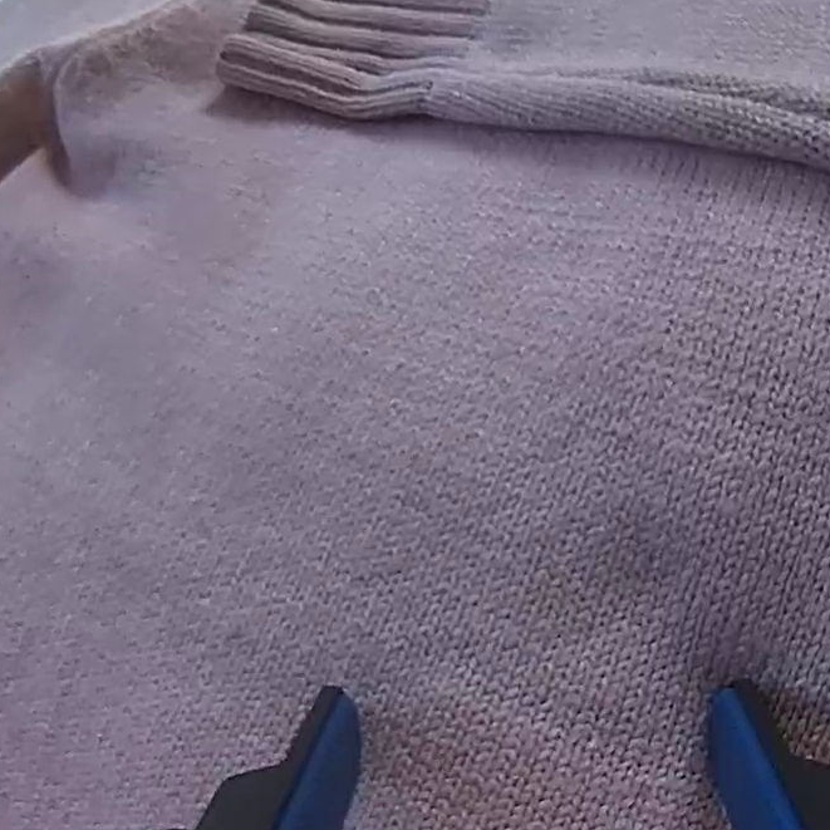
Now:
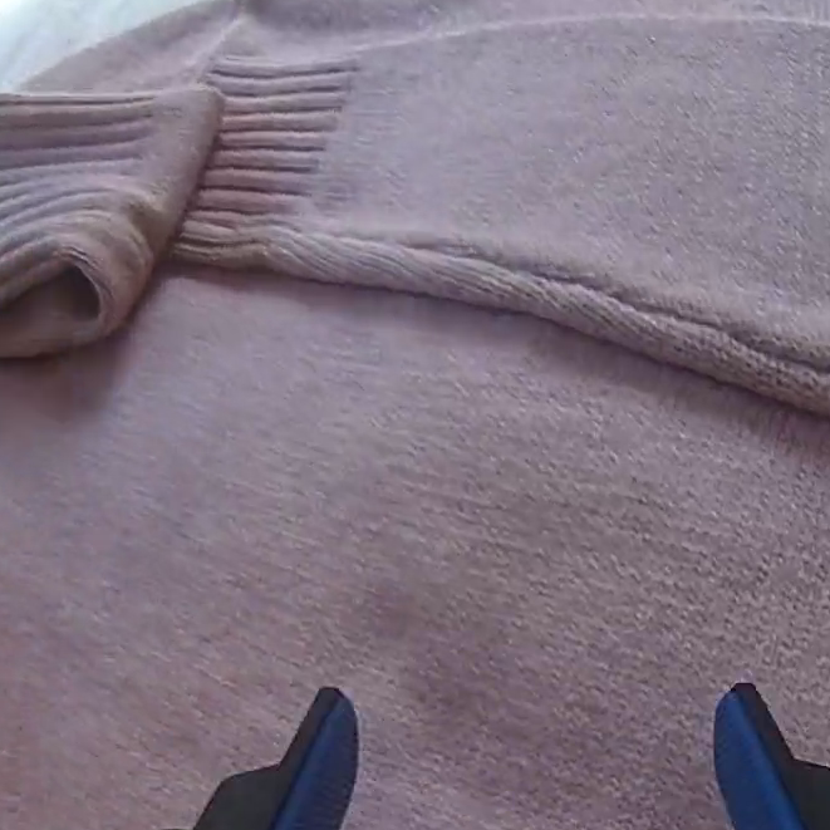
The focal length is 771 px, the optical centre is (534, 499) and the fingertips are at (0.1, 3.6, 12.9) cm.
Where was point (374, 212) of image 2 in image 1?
[576, 53]
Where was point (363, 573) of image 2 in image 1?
[608, 491]
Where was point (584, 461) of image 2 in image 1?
out of view
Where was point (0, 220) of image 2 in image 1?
[69, 64]
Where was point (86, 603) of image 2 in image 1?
[168, 523]
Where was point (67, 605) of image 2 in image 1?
[139, 526]
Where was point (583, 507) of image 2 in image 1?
out of view
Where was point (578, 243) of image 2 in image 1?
out of view
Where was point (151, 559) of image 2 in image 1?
[273, 465]
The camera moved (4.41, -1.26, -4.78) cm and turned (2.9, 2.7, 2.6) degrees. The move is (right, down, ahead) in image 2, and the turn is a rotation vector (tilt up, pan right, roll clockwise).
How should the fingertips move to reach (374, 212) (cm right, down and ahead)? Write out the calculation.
Same point in image 1: (576, 53)
Lens distortion: too large to triangulate
Estimated depth ~ 20.8 cm
Right of the camera ~ -4.6 cm
Down from the camera ~ -8.3 cm
From the fingertips = (right, down, depth) - fingertips = (-4.6, -8.3, 20.8) - (0.1, 3.6, 12.9) = (-4.7, -11.9, 7.9) cm
Is that point where the fingertips would close? no
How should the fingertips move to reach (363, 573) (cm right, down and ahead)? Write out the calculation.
Same point in image 1: (608, 491)
Lens distortion: small
With the camera's turn undone = (608, 491) rotated by (-2.9, -2.7, -2.6) degrees = (572, 527)
Parallax in x = 572 - 363 = 209 px
Pixels from centre = 572 - 534 = 38 px
Depth = (focal length * move right - pixels from centre * move ahead) / parallax = (771 * 4.41 - 38 * (-4.78)) / 209 = (3400.11 - (-181.64)) / 209 = 3581.75 / 209 = 17.1 cm
Right of the camera = (x - centre x) * depth / focal length = (363 - 534) * 17.1 / 771 = -3.8 cm
Down from the camera = (y - centre y) * depth / focal length = (573 - 499) * 17.1 / 771 = 1.6 cm
From the fingertips = (right, down, depth) - fingertips = (-3.8, 1.6, 17.1) - (0.1, 3.6, 12.9) = (-3.9, -2.0, 4.2) cm
Is that point where the fingertips would close? no
